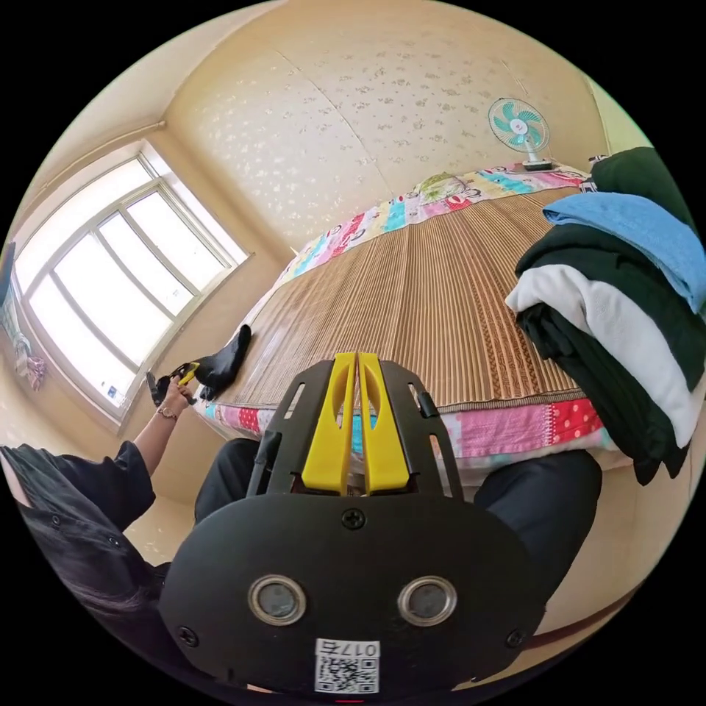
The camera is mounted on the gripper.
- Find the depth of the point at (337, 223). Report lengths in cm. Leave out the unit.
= 150.0
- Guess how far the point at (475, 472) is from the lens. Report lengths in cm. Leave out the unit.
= 25.4
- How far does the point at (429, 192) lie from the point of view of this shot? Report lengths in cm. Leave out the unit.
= 90.3
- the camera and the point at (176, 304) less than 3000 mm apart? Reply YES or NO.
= YES.
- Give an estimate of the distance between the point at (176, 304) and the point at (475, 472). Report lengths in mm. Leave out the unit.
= 2026
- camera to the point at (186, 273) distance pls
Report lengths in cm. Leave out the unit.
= 135.8
